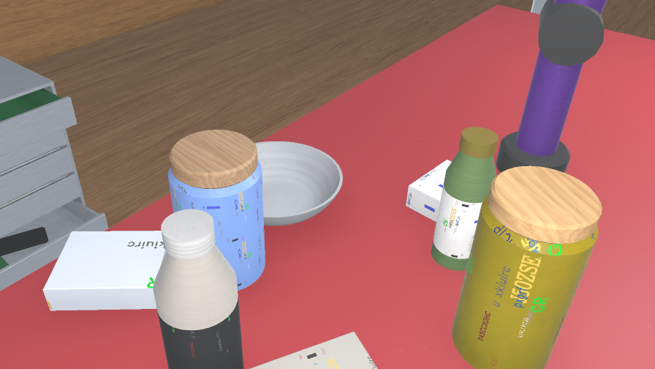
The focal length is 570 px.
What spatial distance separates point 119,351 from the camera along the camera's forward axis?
0.439m

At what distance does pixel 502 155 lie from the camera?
650 mm

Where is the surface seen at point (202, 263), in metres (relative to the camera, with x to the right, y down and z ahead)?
(-0.073, 0.046, 0.331)

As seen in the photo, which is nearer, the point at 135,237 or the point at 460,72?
the point at 135,237

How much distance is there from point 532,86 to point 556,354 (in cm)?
28.8

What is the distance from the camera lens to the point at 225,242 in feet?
1.485

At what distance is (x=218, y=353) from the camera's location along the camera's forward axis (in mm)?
362

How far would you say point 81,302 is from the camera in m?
0.465

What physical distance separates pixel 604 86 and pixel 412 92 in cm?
30.8

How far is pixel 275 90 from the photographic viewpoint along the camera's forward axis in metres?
2.627

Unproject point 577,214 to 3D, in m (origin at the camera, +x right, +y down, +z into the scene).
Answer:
(0.156, 0.018, 0.353)

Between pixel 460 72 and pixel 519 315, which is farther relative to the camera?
pixel 460 72

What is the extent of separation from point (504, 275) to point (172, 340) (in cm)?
21.8

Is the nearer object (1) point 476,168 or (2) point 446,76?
(1) point 476,168

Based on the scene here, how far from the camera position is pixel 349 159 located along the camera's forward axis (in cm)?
67.8

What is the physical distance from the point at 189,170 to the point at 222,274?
108 mm

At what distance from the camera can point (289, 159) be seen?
25.05 inches
